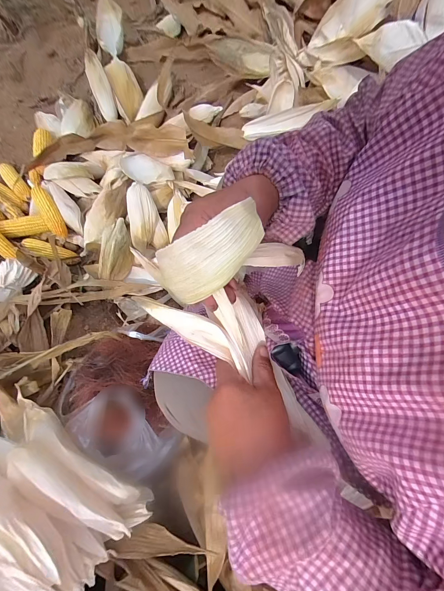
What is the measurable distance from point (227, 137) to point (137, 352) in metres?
0.655

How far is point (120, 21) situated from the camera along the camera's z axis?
39.63 inches

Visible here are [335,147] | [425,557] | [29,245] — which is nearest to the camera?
[425,557]

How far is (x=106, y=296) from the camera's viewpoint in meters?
0.808

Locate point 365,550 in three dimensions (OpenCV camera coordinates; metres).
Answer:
(0.100, 0.179, 0.177)

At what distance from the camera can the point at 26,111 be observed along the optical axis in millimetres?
1097

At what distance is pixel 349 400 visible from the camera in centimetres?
21.3

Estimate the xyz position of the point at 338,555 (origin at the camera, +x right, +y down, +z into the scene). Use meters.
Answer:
(0.080, 0.179, 0.174)

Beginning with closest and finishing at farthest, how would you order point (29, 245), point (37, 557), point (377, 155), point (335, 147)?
point (377, 155)
point (335, 147)
point (37, 557)
point (29, 245)

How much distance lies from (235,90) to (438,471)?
1.165 metres

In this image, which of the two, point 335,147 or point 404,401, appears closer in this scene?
point 404,401

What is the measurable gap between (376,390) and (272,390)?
0.317ft

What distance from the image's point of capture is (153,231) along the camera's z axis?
859 mm

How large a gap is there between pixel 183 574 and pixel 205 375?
43.0 cm

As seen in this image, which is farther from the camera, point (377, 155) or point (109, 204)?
point (109, 204)

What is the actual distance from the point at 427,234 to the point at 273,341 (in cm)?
16.8

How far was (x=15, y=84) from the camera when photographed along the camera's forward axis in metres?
1.107

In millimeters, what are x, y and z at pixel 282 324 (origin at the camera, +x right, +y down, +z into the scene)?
(70, 35, 307)

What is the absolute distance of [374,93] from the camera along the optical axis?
0.282m

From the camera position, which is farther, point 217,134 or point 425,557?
point 217,134

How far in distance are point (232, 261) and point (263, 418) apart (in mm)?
150

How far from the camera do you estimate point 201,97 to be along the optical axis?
969mm

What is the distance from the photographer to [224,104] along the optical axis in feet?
3.125
